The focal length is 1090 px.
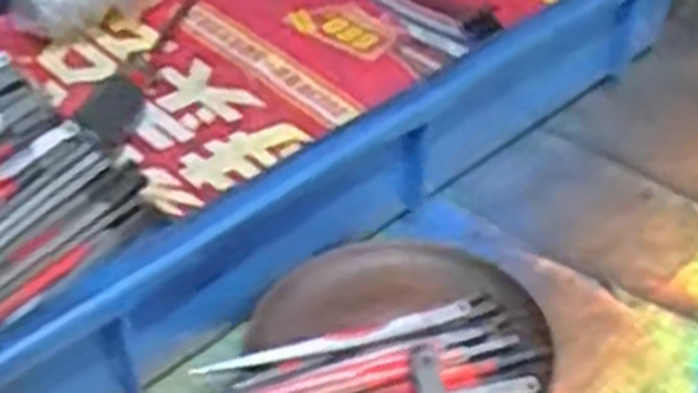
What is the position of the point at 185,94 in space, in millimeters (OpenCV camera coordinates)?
(-79, -50, 543)

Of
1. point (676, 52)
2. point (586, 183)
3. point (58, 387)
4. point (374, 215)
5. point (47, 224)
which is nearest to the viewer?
point (58, 387)

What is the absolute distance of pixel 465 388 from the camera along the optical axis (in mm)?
393

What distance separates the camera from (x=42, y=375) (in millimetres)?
359

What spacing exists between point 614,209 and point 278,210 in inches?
7.06

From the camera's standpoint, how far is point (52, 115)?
44.6 cm

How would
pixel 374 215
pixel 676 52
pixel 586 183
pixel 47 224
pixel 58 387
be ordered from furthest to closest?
pixel 676 52 > pixel 586 183 > pixel 374 215 > pixel 47 224 > pixel 58 387

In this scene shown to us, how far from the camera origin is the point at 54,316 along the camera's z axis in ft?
1.131

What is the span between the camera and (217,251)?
38.7cm

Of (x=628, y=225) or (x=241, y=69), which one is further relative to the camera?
(x=241, y=69)

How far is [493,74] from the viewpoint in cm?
45.8

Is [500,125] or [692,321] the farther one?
[500,125]

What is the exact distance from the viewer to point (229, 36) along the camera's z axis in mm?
576

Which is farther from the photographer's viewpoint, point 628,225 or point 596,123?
point 596,123

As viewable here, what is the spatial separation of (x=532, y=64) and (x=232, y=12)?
193mm

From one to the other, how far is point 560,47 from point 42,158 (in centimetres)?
22.7

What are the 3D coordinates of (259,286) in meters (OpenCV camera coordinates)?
(-0.035, 0.036, 0.440)

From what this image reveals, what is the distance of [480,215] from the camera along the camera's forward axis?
19.67 inches

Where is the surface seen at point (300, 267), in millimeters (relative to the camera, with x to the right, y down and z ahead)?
(-20, 29, 447)

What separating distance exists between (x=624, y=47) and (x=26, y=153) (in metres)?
0.291

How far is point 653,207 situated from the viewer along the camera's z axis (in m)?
0.489

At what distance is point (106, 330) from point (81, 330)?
1.2 cm

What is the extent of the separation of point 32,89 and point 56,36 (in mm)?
120
